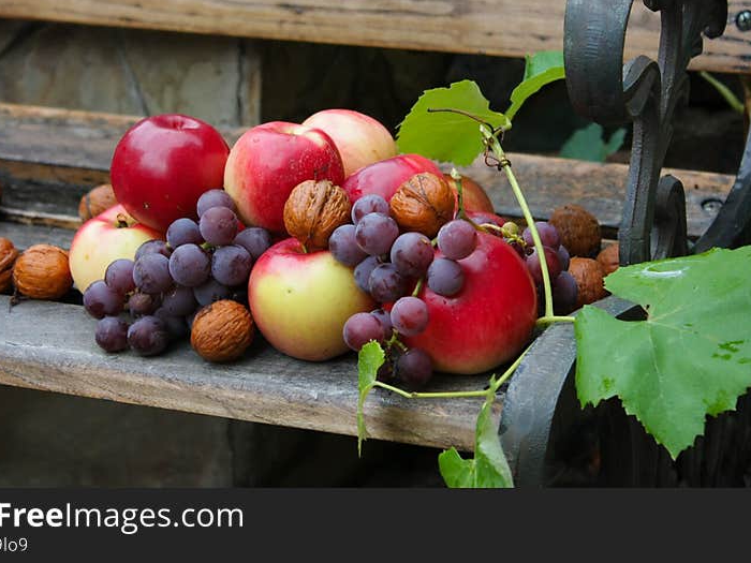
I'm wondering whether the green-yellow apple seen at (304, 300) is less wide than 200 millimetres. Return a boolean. True
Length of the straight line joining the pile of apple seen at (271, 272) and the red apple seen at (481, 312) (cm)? Around 13.2 centimetres, point to point.
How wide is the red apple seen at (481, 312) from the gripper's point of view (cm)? 8.1 centimetres or so.
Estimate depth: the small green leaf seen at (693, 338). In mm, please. Roughly 938 millimetres.
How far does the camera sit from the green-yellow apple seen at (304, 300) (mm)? Somewhere near 1020 millimetres.
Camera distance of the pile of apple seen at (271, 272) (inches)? About 40.8 inches.
